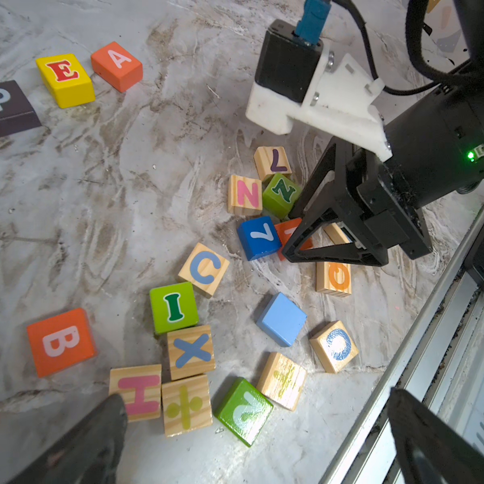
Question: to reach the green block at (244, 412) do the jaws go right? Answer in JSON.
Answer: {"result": false}

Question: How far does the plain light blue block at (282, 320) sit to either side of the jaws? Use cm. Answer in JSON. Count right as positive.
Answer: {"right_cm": 1.7}

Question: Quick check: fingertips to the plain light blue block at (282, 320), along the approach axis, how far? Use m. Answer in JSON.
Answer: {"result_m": 0.107}

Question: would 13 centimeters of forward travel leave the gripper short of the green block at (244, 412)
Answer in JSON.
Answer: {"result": false}

